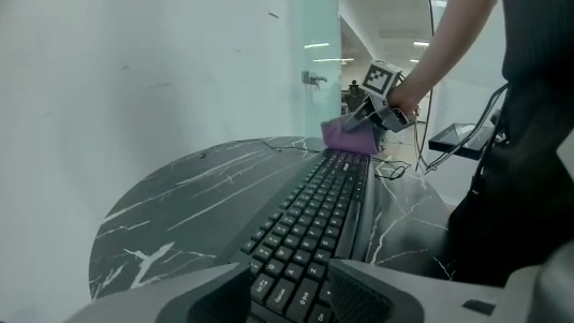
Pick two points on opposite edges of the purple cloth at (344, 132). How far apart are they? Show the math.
Real size ≈ 14.7 cm
Endpoints: (322, 129), (374, 138)
Size in the image = √((374 − 322)² + (138 − 129)²) = 53 px
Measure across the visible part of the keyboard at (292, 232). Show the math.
Real size ≈ 15.0 cm
Endpoints: (252, 219), (365, 257)
Size in the image = √((365 − 252)² + (257 − 219)²) = 119 px
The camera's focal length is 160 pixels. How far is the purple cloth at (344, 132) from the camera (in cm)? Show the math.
Distance from the camera = focal length × real size ÷ size in the image = 160 × 14.7 ÷ 53 = 44.4 cm
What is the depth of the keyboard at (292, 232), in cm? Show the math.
Distance from the camera = focal length × real size ÷ size in the image = 160 × 15.0 ÷ 119 = 20.2 cm
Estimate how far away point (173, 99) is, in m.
0.463
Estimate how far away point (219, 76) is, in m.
0.578
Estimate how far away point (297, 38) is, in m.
0.873
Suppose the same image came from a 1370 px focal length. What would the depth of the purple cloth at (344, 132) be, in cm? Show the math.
Distance from the camera = focal length × real size ÷ size in the image = 1370 × 14.7 ÷ 53 = 380.0 cm
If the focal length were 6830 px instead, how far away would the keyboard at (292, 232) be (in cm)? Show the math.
Distance from the camera = focal length × real size ÷ size in the image = 6830 × 15.0 ÷ 119 = 860.9 cm
